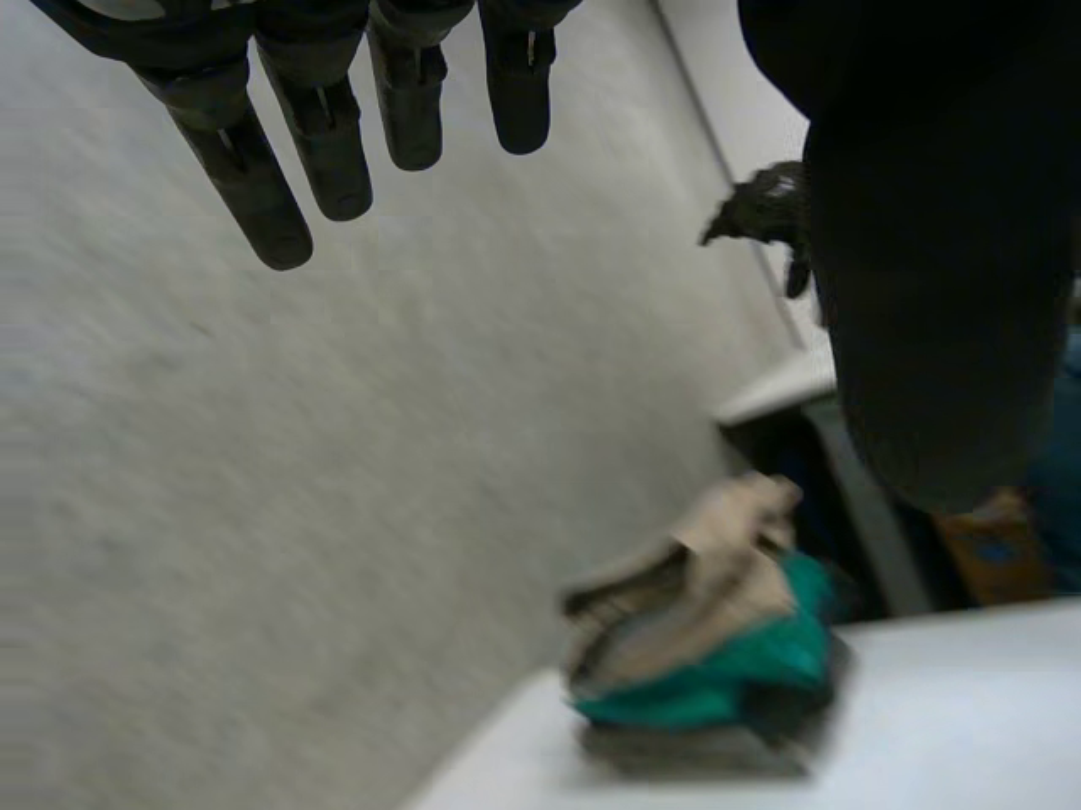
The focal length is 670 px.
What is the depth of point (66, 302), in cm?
64.3
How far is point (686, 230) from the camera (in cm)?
207.6
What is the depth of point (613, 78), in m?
2.001
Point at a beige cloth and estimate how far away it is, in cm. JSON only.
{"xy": [647, 616], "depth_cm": 56.6}
